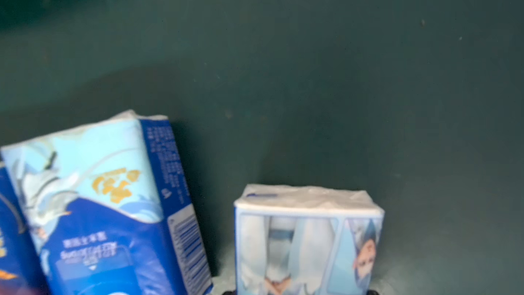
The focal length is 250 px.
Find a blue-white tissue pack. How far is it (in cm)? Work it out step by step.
Pixel: (307, 231)
Endpoints: (236, 288), (367, 289)
Apparent size = √((367 - 236)² + (289 - 288)²) = 131 px
Real size ≈ 4.1 cm
Distance from the camera = focal length × real size / apparent size = 250 × 4.1 / 131 = 7.8 cm
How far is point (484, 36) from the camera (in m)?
0.10
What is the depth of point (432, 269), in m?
0.11
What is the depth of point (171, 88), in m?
0.11
